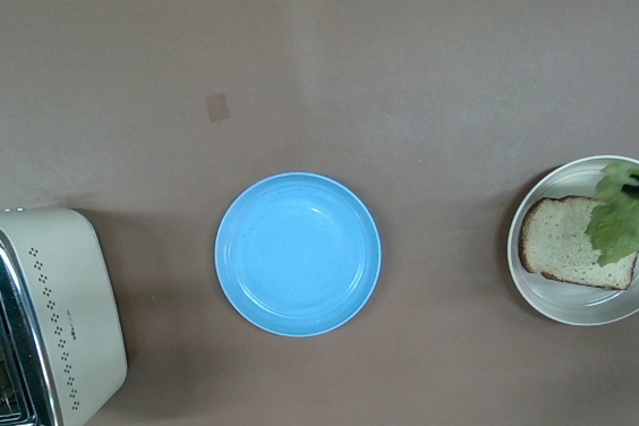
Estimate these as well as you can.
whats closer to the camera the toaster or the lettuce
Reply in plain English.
Between the lettuce and the toaster, the nearer to the camera turns out to be the toaster.
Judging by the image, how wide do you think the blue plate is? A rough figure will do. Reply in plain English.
The blue plate is roughly 20 centimetres across.
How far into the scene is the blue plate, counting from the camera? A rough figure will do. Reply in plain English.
From the lens, the blue plate is about 54 centimetres away.
